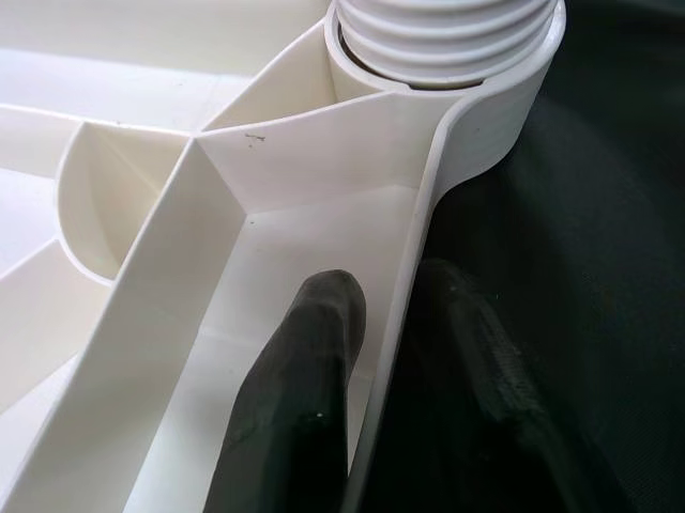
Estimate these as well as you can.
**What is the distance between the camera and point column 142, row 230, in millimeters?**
Around 103 millimeters.

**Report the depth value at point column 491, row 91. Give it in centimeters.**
Roughly 9.8 centimeters from the viewpoint.

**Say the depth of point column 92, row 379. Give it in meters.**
That's 0.093 meters.

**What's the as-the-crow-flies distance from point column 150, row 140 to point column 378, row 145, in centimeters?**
Roughly 6.4 centimeters in a straight line.

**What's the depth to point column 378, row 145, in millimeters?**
Point column 378, row 145 sits about 118 millimeters away.

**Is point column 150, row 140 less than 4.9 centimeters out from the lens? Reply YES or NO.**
NO

